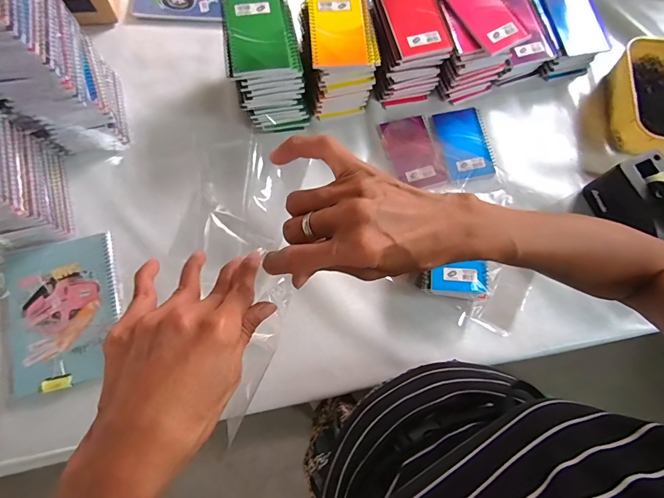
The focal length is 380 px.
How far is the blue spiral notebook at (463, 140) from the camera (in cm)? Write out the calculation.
Edges: (452, 111), (474, 178)
Real size ≈ 12.3 cm
Size in the image = √((474 − 452)² + (178 − 111)²) = 71 px
Distance from the camera = focal length × real size / size in the image = 380 × 12.3 / 71 = 65.8 cm
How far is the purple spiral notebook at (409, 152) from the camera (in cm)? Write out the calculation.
Edges: (398, 119), (427, 188)
Real size ≈ 12.9 cm
Size in the image = √((427 − 398)² + (188 − 119)²) = 75 px
Distance from the camera = focal length × real size / size in the image = 380 × 12.9 / 75 = 65.4 cm
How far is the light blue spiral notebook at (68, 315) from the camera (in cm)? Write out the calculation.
Edges: (61, 241), (61, 389)
Real size ≈ 21.9 cm
Size in the image = 389 − 241 = 148 px
Distance from the camera = focal length × real size / size in the image = 380 × 21.9 / 148 = 56.2 cm
